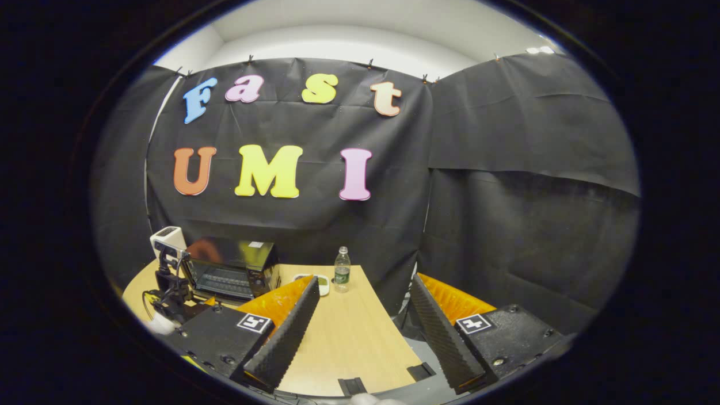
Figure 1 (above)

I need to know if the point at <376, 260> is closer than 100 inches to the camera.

Yes.

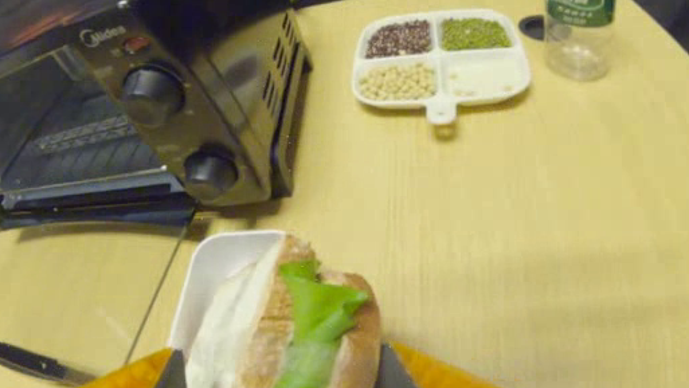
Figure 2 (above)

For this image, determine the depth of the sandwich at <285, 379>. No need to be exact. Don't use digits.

Five inches.

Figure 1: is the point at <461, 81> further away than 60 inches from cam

No.

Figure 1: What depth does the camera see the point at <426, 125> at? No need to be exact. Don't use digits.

Thirty-nine inches.

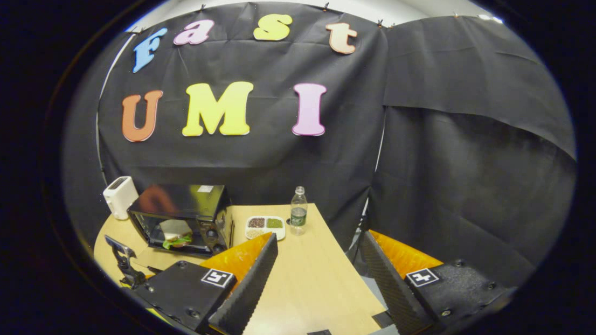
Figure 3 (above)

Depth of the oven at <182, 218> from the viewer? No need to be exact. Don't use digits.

Fifteen inches.

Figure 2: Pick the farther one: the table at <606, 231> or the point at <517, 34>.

The point at <517, 34>.

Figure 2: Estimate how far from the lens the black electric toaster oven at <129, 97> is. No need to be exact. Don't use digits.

Eight inches.

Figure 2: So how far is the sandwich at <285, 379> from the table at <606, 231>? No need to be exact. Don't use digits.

Nine inches.

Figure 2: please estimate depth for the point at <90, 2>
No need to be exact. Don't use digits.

Eight inches.

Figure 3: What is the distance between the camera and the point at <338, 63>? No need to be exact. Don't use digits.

Thirty inches.

